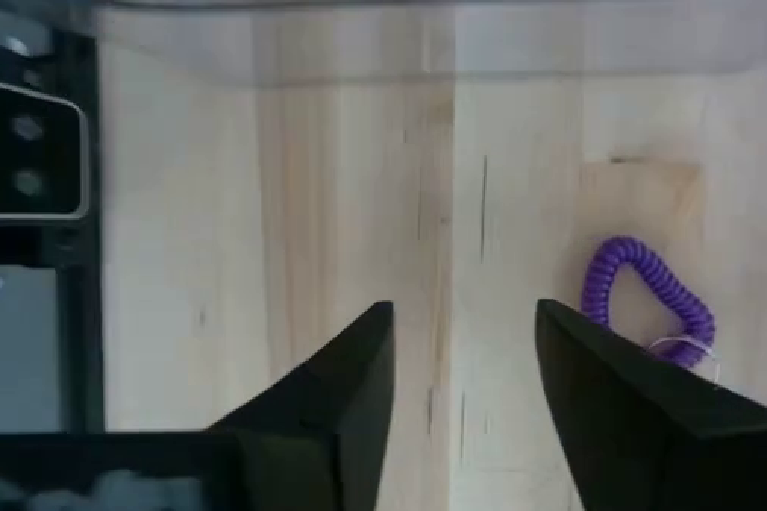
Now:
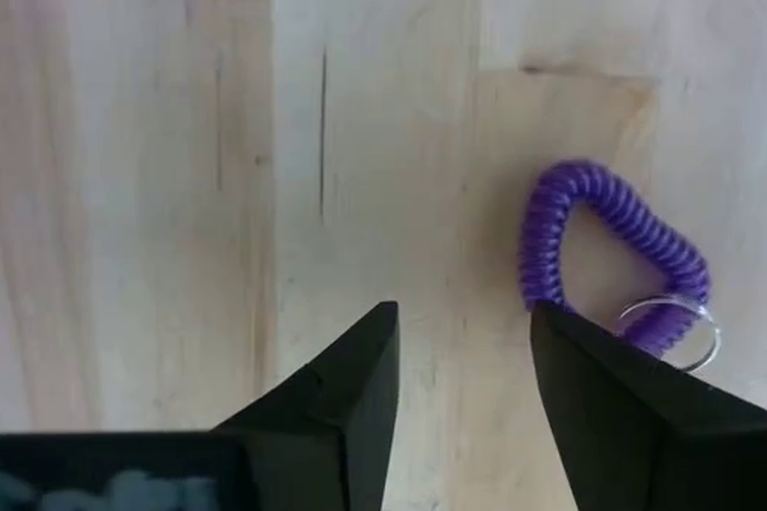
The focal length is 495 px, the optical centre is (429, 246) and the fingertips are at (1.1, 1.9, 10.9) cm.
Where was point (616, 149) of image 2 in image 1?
[675, 212]
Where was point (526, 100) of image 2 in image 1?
[614, 181]
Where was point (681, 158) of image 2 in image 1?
[723, 217]
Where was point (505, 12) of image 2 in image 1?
[599, 126]
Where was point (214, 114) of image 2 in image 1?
[417, 192]
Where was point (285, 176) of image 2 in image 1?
[458, 231]
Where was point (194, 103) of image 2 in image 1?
[405, 187]
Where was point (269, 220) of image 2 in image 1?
[448, 259]
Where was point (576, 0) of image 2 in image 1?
[645, 115]
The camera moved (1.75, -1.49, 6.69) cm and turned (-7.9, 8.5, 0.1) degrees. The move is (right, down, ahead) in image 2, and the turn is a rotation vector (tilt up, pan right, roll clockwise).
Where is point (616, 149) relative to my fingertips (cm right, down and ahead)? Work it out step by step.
Match in image 1: (675, 212)
Lens distortion: small, but there's too little parallax to triangulate reliably
Depth by eye ≈ 11.9 cm
Right of the camera = (x − centre x) × depth / focal length = (616 − 429) × 11.9 / 495 = 4.5 cm
Down from the camera = (y − centre y) × depth / focal length = (149 − 246) × 11.9 / 495 = -2.3 cm
Offset = (right, down, depth) − fingertips = (4.5, -2.3, 11.9) − (1.1, 1.9, 10.9) = (3.4, -4.2, 1.0) cm
Between the fingers? no
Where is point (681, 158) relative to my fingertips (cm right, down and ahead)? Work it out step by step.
Match in image 1: (723, 217)
Lens distortion: small
Without the rotation = (723, 217) rotated by (7.9, -8.5, -0.1) degrees = (635, 152)
Disparity in x = 635 − 681 = -46 px
Pixels from centre = 635 − 429 = 206 px
Depth = (focal length × move right − pixels from centre × move ahead) / disparity = (495 × 1.75 − 206 × 6.69) / (-46) = (866.25 − 1378.14) / (-46) = -511.89 / (-46) = 11.1 cm
Right of the camera = (x − centre x) × depth / focal length = (681 − 429) × 11.1 / 495 = 5.7 cm
Down from the camera = (y − centre y) × depth / focal length = (158 − 246) × 11.1 / 495 = -2.0 cm
Offset = (right, down, depth) − fingertips = (5.7, -2.0, 11.1) − (1.1, 1.9, 10.9) = (4.6, -3.9, 0.2) cm
Between the fingers? no
